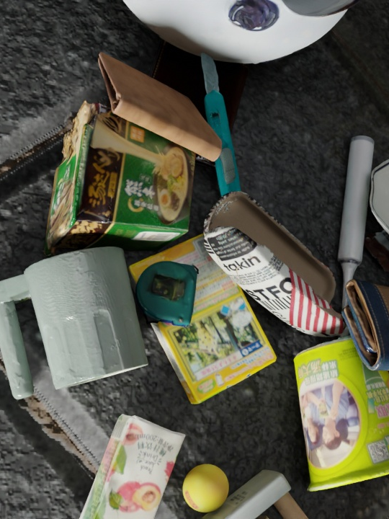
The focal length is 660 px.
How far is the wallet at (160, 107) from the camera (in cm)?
58.8
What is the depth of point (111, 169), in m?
0.53
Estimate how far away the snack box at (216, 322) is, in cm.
61.7
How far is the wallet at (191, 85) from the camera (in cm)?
67.0
